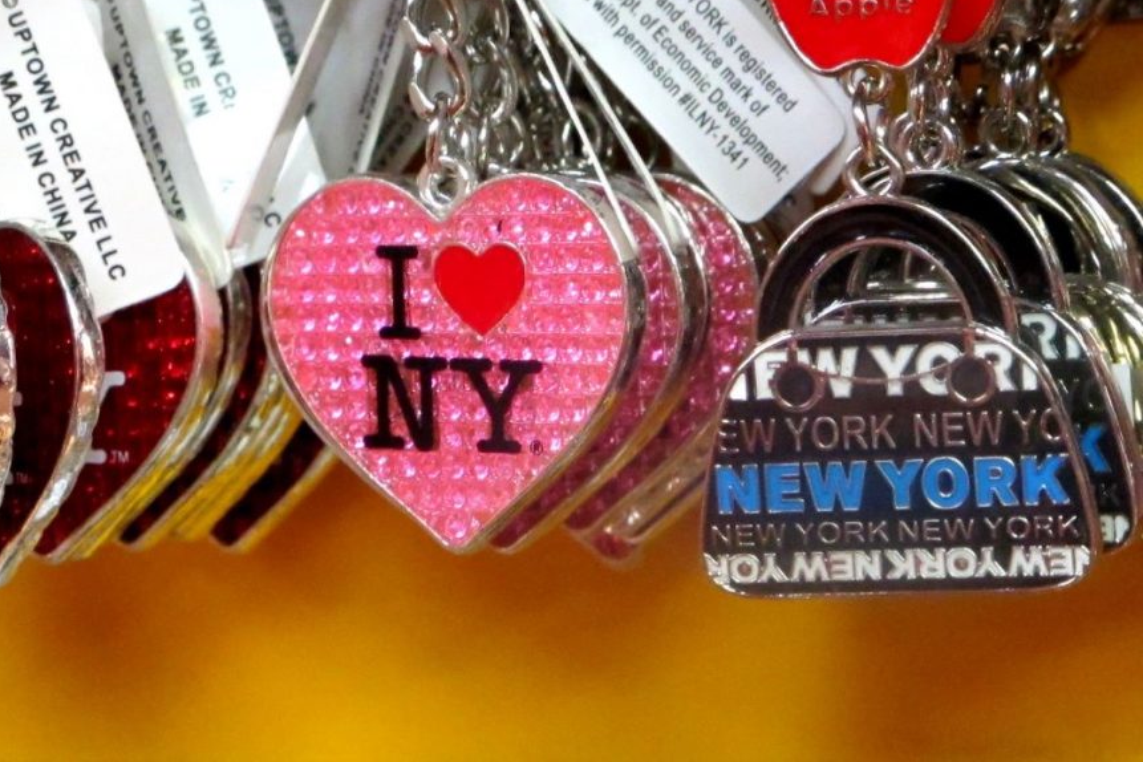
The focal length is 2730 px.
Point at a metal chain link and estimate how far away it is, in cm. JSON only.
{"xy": [871, 134], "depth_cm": 28.2}
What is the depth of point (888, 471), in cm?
27.0
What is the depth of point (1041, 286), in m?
0.28
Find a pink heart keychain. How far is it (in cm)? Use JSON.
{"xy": [702, 396], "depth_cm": 30.2}
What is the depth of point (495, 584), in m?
0.34
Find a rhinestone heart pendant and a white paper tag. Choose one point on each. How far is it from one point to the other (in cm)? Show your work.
Rhinestone heart pendant: pixel (454, 339), depth ≈ 29.6 cm
White paper tag: pixel (48, 112), depth ≈ 32.1 cm
Gap across the image ≈ 5.5 cm
Depth gap = 32.1 - 29.6 = 2.5 cm
Distance = sqrt(gap across the image^2 + depth gap^2) = sqrt(5.5^2 + 2.5^2) = 6.0 cm
